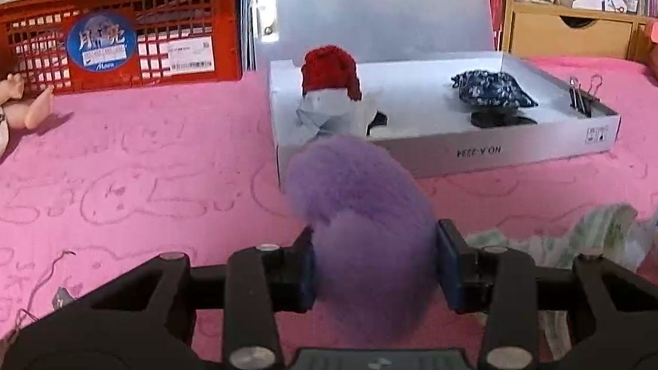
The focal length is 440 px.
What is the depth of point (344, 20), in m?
0.53
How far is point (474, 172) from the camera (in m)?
0.33
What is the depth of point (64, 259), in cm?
20.9
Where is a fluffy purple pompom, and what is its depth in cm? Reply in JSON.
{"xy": [365, 222], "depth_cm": 12.5}
